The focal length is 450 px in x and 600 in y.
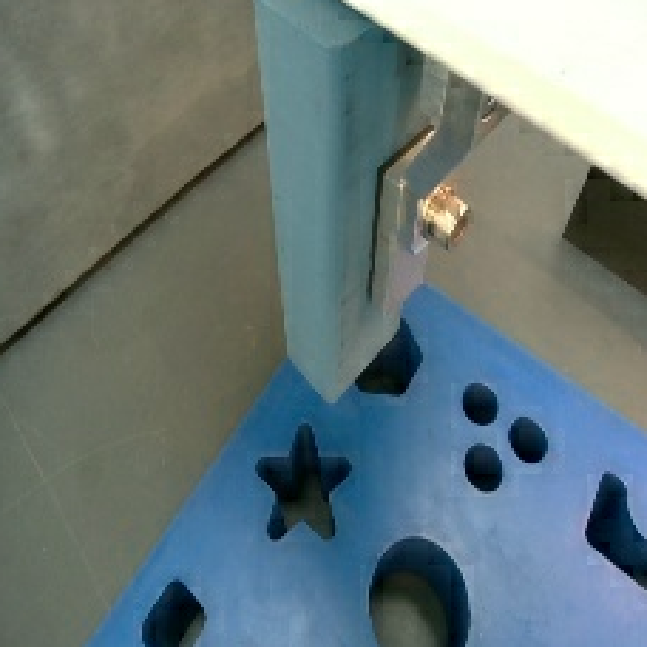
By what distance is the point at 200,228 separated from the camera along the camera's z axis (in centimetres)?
36.3

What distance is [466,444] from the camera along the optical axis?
218mm

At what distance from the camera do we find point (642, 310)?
31.0 centimetres

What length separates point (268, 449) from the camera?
0.221 meters

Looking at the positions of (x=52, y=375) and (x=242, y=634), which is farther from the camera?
(x=52, y=375)

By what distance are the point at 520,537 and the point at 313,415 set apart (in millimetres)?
106

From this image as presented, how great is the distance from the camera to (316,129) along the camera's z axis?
0.343ft

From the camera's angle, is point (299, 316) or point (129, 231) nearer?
point (299, 316)

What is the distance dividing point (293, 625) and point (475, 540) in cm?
8.5

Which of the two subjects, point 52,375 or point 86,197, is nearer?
point 52,375

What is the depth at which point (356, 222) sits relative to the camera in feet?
0.400

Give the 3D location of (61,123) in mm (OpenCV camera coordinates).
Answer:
(-191, -109, 327)

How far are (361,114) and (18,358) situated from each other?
311 mm

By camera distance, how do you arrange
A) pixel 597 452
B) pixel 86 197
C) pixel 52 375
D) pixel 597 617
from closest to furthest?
1. pixel 597 617
2. pixel 597 452
3. pixel 52 375
4. pixel 86 197

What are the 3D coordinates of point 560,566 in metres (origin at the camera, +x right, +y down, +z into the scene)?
(0.105, 0.080, 0.191)

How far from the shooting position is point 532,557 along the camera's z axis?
19.3 cm

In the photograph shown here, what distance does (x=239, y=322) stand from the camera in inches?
12.57

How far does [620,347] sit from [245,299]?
0.862 feet

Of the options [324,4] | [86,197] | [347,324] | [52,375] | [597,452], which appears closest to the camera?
[324,4]

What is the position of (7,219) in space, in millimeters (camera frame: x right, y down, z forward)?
(-220, -54, 311)

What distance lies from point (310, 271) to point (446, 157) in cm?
4.5

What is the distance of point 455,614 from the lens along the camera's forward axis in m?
0.204

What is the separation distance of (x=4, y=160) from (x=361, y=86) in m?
0.314
